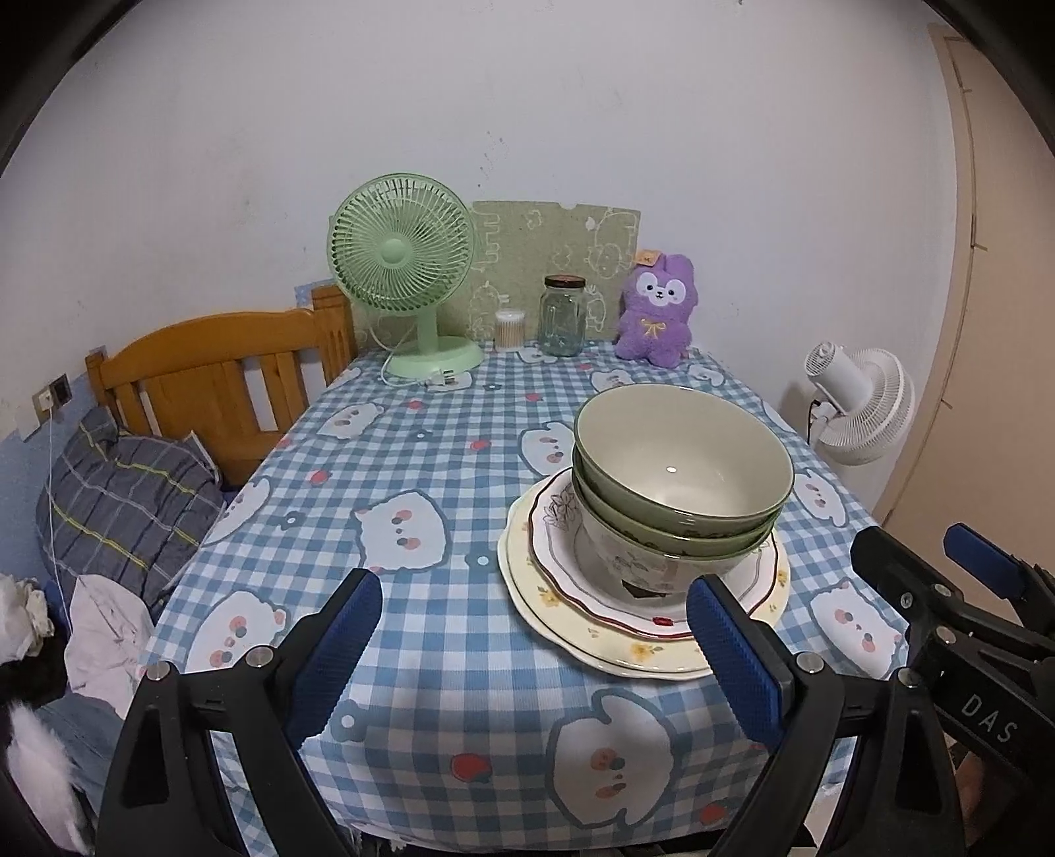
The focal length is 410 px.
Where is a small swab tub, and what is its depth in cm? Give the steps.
Pixel: (509, 328)
Endpoints: (509, 308), (509, 351)
Apparent size = 351 - 308 = 43 px
True size ≈ 7.7 cm
Depth = focal length · true size / apparent size = 410 · 7.7 / 43 = 73.4 cm
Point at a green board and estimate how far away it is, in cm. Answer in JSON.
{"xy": [554, 244], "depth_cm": 68.3}
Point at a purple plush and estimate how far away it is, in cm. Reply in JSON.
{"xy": [656, 310], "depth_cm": 65.4}
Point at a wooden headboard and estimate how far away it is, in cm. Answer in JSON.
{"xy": [217, 370], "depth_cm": 71.7}
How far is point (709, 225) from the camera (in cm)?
65.7
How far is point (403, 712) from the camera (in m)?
0.198
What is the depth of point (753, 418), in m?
0.232
